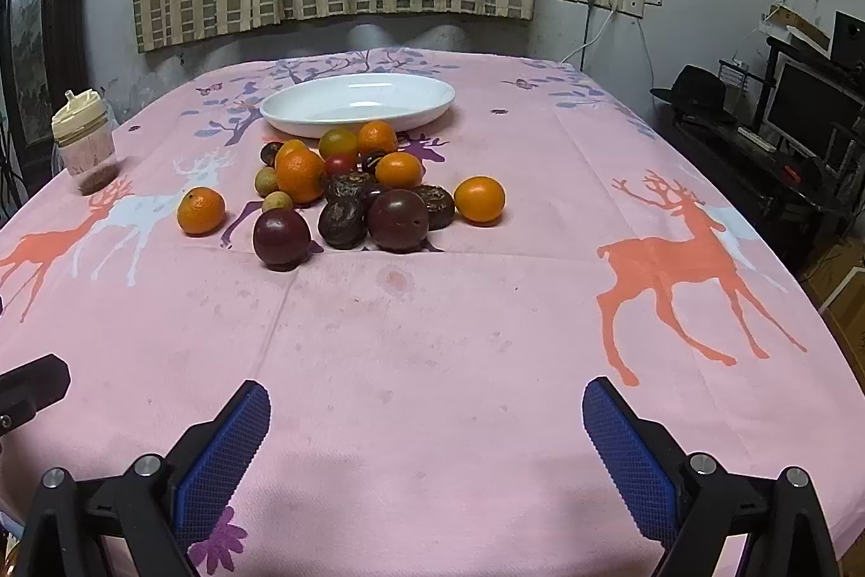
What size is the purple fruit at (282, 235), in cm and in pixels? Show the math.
Physical span ≈ 3.9 cm
Endpoints: (282, 208), (282, 268)
Span in the image = 268 - 208 = 60 px
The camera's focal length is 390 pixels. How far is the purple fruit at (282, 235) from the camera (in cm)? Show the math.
Distance = focal length × physical span / span in the image = 390 × 3.9 / 60 = 25.4 cm
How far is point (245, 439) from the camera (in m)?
0.089
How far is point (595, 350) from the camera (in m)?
0.199
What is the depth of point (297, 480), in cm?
14.3
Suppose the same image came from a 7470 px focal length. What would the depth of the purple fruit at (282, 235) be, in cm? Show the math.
Distance = focal length × physical span / span in the image = 7470 × 3.9 / 60 = 485.6 cm
